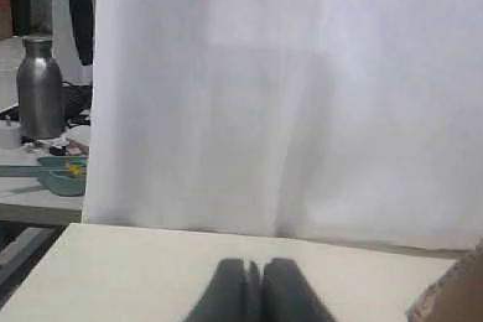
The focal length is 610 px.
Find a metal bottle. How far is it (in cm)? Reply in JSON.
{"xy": [40, 97], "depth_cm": 107.8}
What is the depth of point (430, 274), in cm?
66.5
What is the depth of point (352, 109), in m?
0.675
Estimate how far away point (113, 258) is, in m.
0.666
